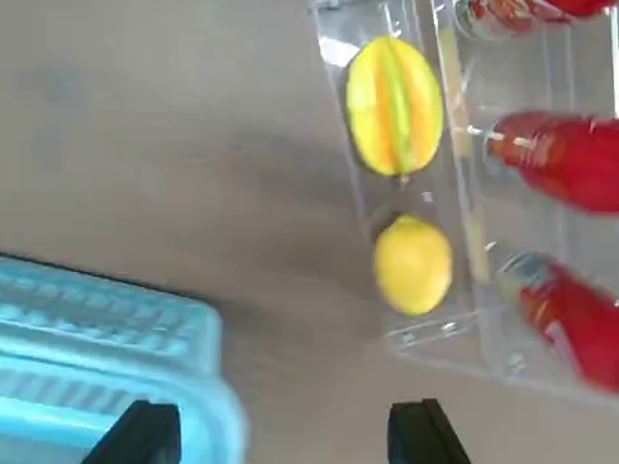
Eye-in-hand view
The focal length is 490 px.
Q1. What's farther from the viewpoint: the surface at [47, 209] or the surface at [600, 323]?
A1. Of the surface at [47, 209] and the surface at [600, 323], the one farther from the camera is the surface at [47, 209].

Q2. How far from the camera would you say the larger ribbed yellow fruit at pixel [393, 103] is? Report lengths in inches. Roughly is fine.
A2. The range from the camera to the larger ribbed yellow fruit at pixel [393, 103] is 14 in.

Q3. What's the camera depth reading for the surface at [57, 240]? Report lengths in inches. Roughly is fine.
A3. In this image, the depth of the surface at [57, 240] is roughly 17 in.

